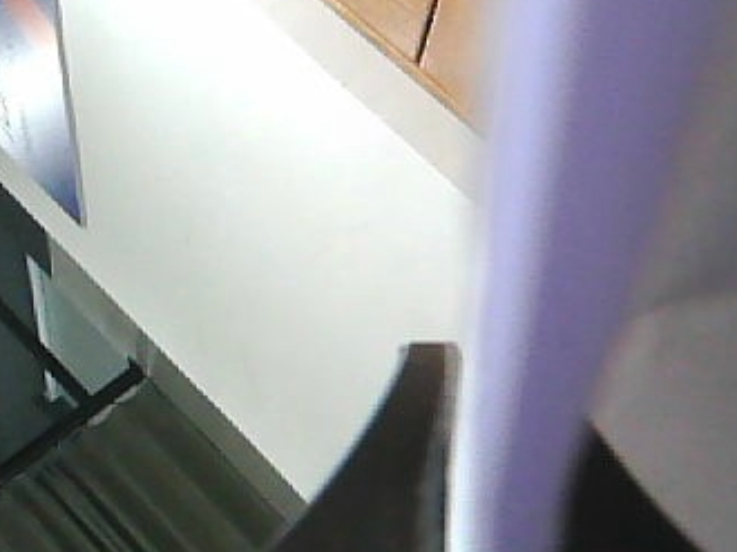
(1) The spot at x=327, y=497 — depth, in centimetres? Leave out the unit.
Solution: 8.7
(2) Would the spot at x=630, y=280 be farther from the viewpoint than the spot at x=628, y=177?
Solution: yes
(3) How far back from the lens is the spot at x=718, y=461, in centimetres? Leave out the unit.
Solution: 33.0
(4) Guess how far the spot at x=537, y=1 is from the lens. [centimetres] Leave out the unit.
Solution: 32.3
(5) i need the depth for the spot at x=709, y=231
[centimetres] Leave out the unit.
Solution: 26.2
